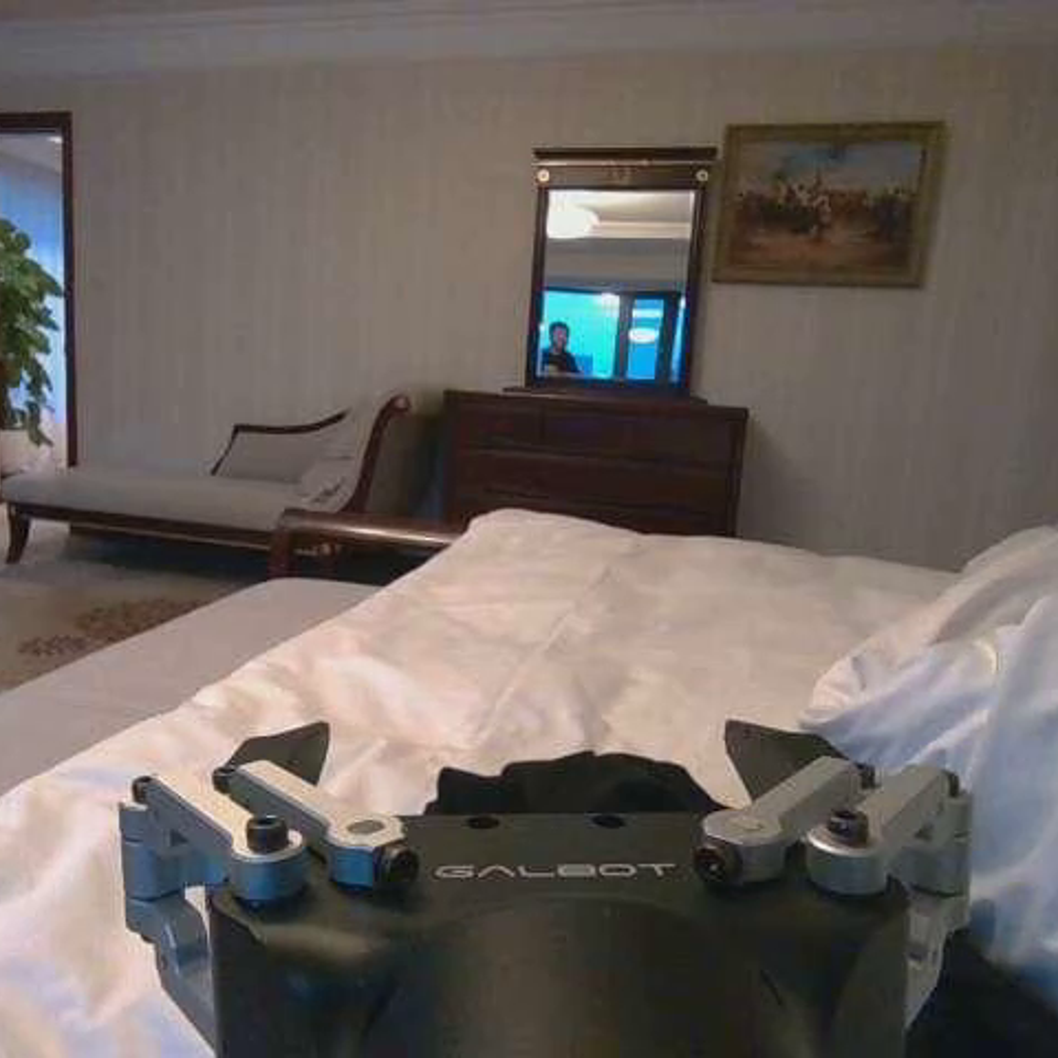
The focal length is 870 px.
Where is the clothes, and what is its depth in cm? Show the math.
Pixel: (565, 781)
Opposite edges: (437, 781), (697, 783)
Span in pixels = √((697 - 437)² + (783 - 781)²) = 260 px
True span ≈ 14.9 cm
Depth = focal length × true span / span in pixels = 870 × 14.9 / 260 = 49.9 cm
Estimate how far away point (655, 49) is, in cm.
336.9
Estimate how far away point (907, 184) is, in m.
3.23
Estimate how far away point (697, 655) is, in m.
0.95
